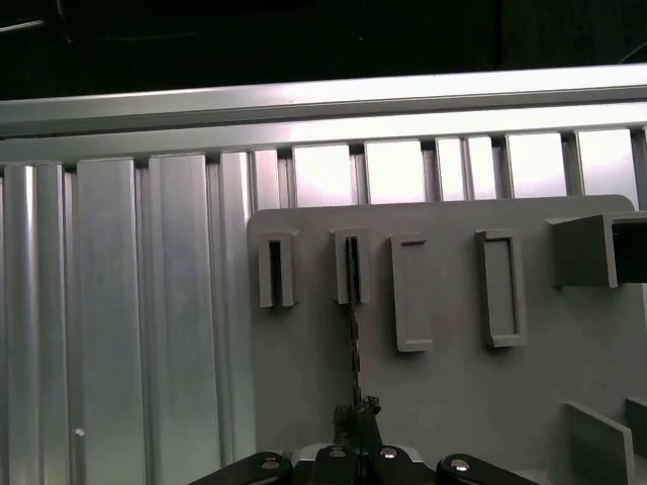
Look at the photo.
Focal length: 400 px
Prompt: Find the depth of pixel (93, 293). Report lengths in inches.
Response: It's roughly 8.4 in from the lens.

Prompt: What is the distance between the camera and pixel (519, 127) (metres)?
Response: I'd estimate 0.221 m.

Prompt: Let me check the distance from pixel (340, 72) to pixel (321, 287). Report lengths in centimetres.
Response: About 93.8 cm apart.

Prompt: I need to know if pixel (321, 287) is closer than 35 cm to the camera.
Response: Yes.

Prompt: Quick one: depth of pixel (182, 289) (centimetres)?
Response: 21.4 cm or so.

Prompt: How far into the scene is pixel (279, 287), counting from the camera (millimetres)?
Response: It's roughly 192 mm from the lens.

